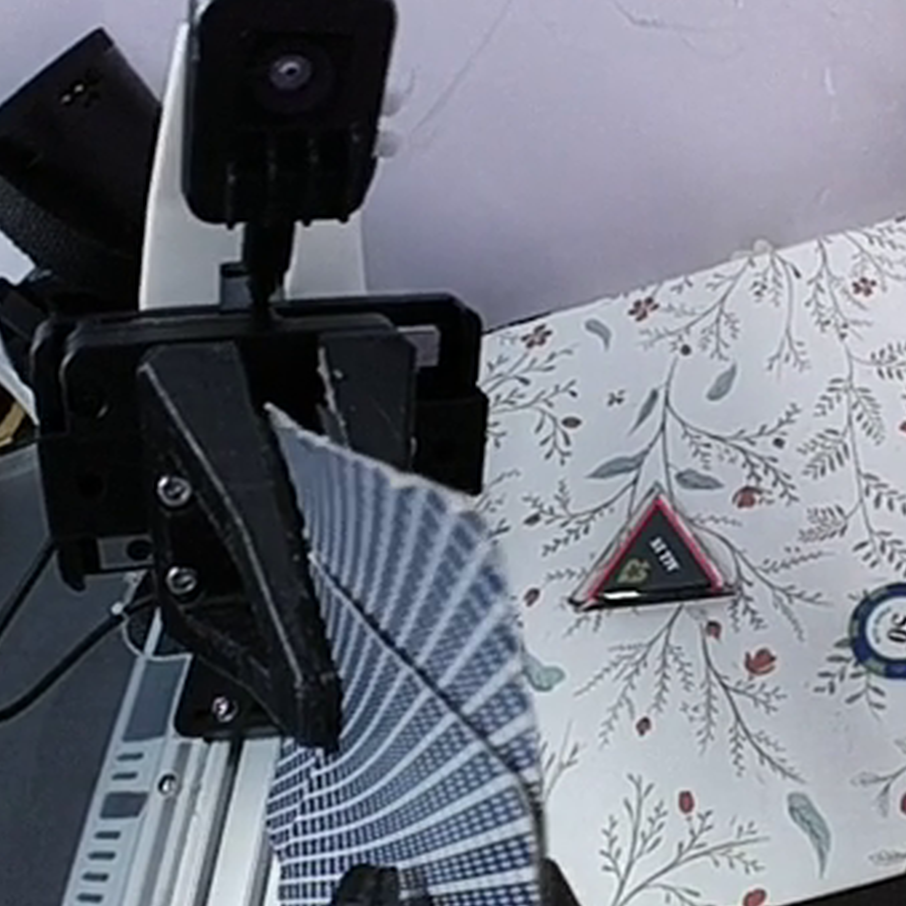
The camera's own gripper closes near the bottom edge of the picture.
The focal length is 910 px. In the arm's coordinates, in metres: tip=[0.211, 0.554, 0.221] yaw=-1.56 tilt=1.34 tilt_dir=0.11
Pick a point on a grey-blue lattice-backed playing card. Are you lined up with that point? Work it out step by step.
Grey-blue lattice-backed playing card: pixel (423, 795)
Where the gripper would land if lowered straight down: (448, 894)
Gap right in the picture ≈ 0.006 m (measured in the arm's xy plane; from this camera angle, the point appears left of the landing spot)
Gap up in the picture ≈ 0.002 m
Picture right, in the arm's axes = (cos(yaw), sin(yaw)) = (cos(-1.56), sin(-1.56)) = (0.011, -1.000)
Picture up, in the arm's axes = (-sin(yaw), cos(yaw)) = (1.000, 0.011)
Move = gap right * picture right + gap up * picture up = 0.006 * (0.011, -1.000) + 0.002 * (1.000, 0.011) = (0.002, -0.006) m
New position = tip + move = (0.211, 0.554) + (0.002, -0.006) = (0.213, 0.548) m
Length of the move = sqrt(0.002^2 + (-0.006)^2) = 0.006 m
Lined up (within 0.02 m)? 0.006 < 0.02, so yes
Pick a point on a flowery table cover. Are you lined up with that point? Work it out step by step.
Flowery table cover: pixel (864, 410)
Where the gripper would land if lowered straight down: (448, 894)
Gap right in the picture ≈ 0.118 m
Gap up in the picture ≈ 0.254 m
Picture right, in the arm's axes = (cos(yaw), sin(yaw)) = (cos(-1.56), sin(-1.56)) = (0.011, -1.000)
Picture up, in the arm's axes = (-sin(yaw), cos(yaw)) = (1.000, 0.011)
Move = gap right * picture right + gap up * picture up = 0.118 * (0.011, -1.000) + 0.254 * (1.000, 0.011) = (0.255, -0.115) m
New position = tip + move = (0.211, 0.554) + (0.255, -0.115) = (0.466, 0.439) m
Length of the move = sqrt(0.255^2 + (-0.115)^2) = 0.280 m
Lined up (within 0.02 m)? 0.280 >= 0.02, so no
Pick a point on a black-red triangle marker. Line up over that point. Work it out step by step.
Black-red triangle marker: pixel (656, 567)
Where the gripper would land if lowered straight down: (448, 894)
Gap right in the picture ≈ 0.007 m
Gap up in the picture ≈ 0.205 m
Picture right, in the arm's axes = (cos(yaw), sin(yaw)) = (cos(-1.56), sin(-1.56)) = (0.011, -1.000)
Picture up, in the arm's axes = (-sin(yaw), cos(yaw)) = (1.000, 0.011)
Move = gap right * picture right + gap up * picture up = 0.007 * (0.011, -1.000) + 0.205 * (1.000, 0.011) = (0.205, -0.005) m
New position = tip + move = (0.211, 0.554) + (0.205, -0.005) = (0.416, 0.549) m
Length of the move = sqrt(0.205^2 + (-0.005)^2) = 0.205 m
Lined up already (within 0.02 m)? 0.205 >= 0.02, so no
